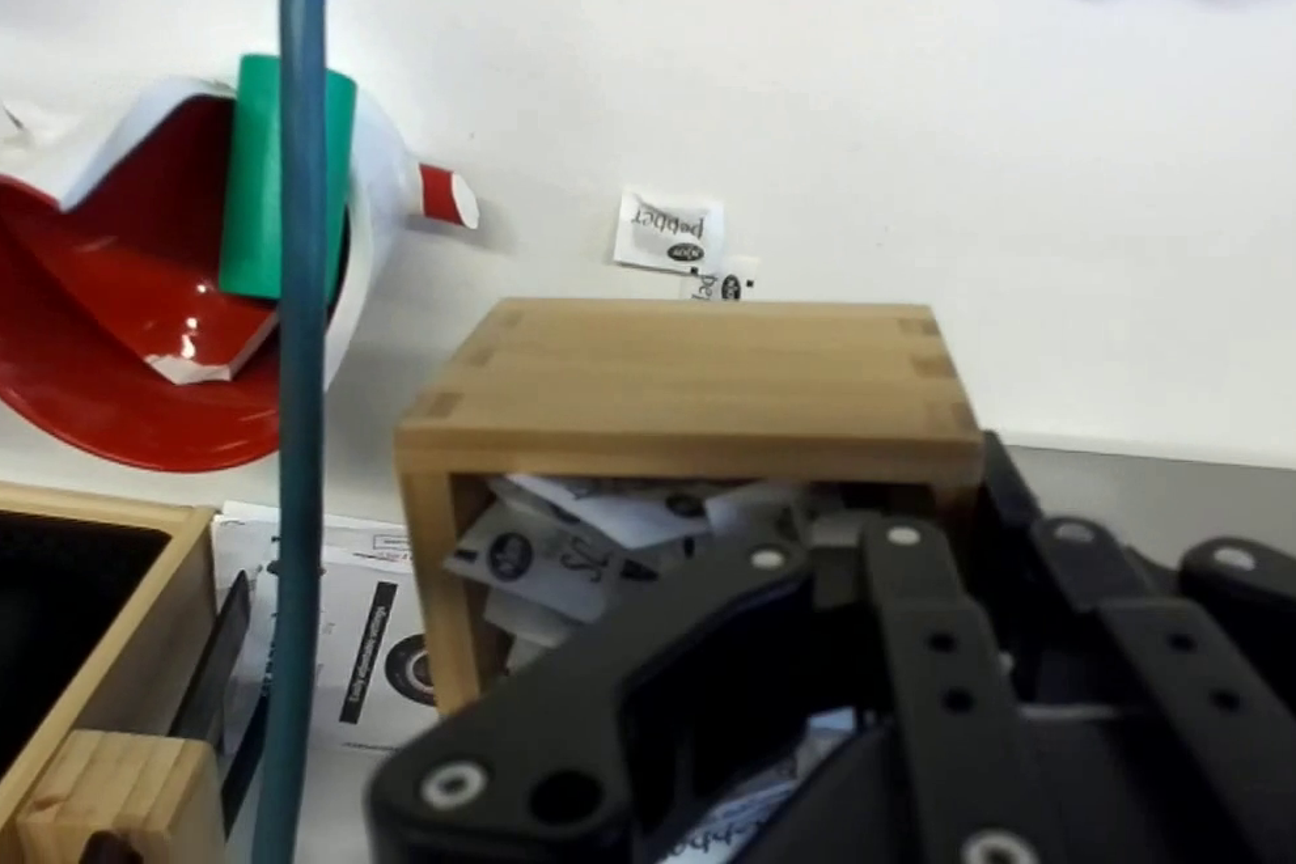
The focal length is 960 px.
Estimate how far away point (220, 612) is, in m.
0.357
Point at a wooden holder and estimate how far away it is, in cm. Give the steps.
Position in the image: (587, 388)
Edge pixels: (410, 530), (941, 339)
Apparent size = √((941 − 410)² + (530 − 339)²) = 564 px
Physical size ≈ 9.8 cm
Distance from the camera = focal length × physical size ÷ apparent size = 960 × 9.8 ÷ 564 = 16.7 cm
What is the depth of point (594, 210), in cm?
33.0
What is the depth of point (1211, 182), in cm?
33.6
